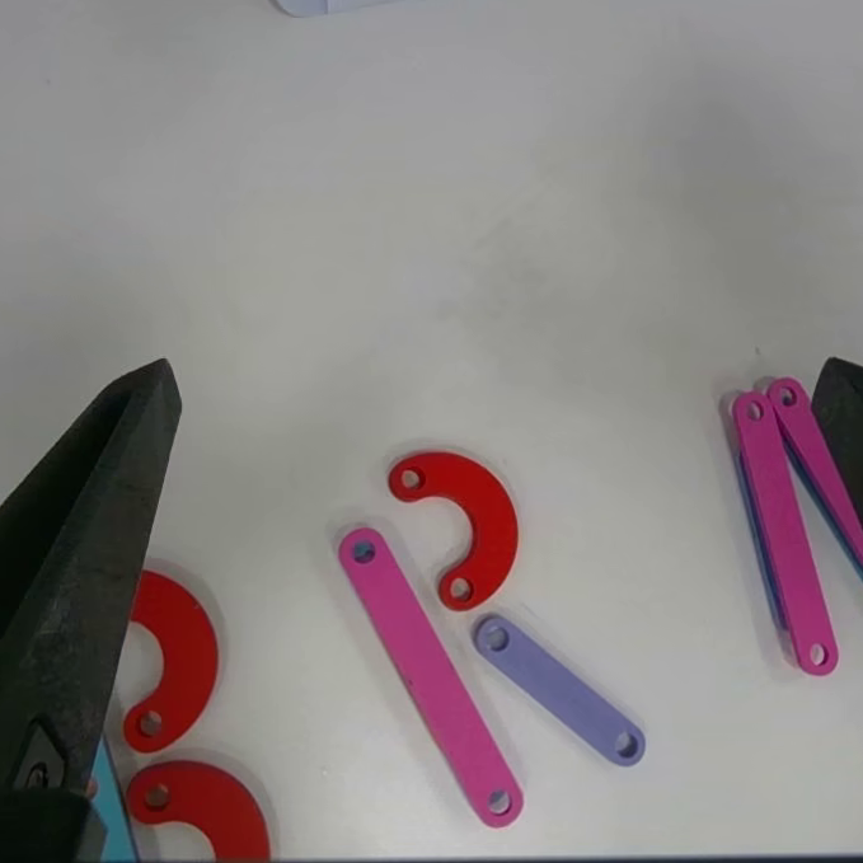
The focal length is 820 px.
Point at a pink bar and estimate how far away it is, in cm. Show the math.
Pixel: (454, 722)
Endpoints: (351, 531), (509, 823)
Span in pixels = √((509 − 351)² + (823 − 531)²) = 332 px
Actual span ≈ 13.1 cm
Depth = focal length × actual span ÷ span in pixels = 820 × 13.1 ÷ 332 = 32.4 cm
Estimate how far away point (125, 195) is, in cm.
36.1
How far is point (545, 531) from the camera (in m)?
0.361
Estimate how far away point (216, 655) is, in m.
0.323
